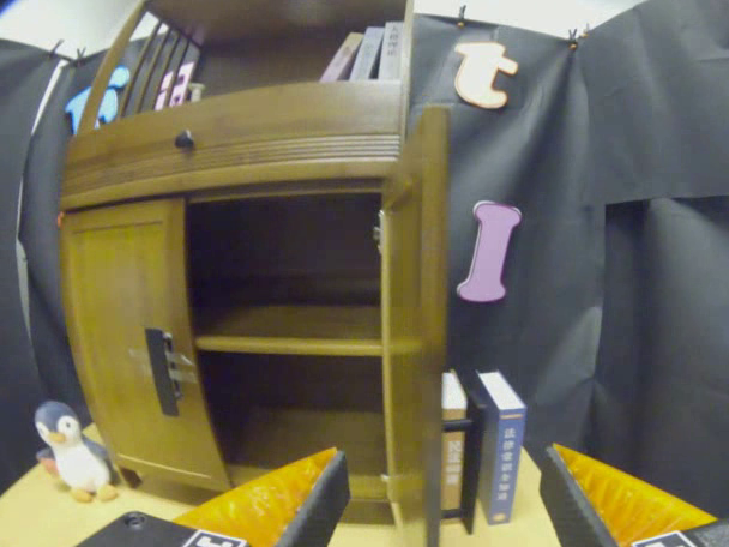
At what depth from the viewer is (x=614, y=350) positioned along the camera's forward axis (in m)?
0.901

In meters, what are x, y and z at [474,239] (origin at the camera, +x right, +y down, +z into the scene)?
(0.300, -0.111, 1.024)

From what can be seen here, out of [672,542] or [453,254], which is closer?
[672,542]

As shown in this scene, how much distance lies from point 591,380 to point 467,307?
0.516 meters

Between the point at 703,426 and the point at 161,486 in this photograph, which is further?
the point at 161,486

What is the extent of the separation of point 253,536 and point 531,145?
117.9 cm

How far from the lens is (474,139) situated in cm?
100.9

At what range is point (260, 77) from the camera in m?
0.875

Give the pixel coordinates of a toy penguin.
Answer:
(76, 454)

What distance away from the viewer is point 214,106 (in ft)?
1.514

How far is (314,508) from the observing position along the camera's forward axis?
10.0cm

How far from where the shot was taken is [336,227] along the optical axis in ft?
3.006

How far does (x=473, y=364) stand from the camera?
3.453ft

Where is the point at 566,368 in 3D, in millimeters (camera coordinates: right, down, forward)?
(624, 336, 1039)

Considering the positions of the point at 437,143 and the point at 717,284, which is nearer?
the point at 437,143

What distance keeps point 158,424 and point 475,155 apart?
1042 millimetres

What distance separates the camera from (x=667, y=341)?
635 millimetres

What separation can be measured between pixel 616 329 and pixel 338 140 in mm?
937
